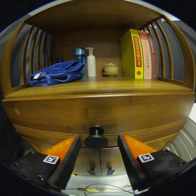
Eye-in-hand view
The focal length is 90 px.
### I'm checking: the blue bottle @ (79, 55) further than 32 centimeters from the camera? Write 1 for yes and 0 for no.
1

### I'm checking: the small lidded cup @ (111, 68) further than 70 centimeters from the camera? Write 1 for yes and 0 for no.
0

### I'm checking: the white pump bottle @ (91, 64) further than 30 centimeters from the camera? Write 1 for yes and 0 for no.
1

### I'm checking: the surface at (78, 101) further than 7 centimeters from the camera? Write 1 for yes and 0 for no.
1

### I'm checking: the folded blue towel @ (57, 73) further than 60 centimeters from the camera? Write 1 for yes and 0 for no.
0

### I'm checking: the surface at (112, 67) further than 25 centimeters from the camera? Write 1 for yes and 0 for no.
1

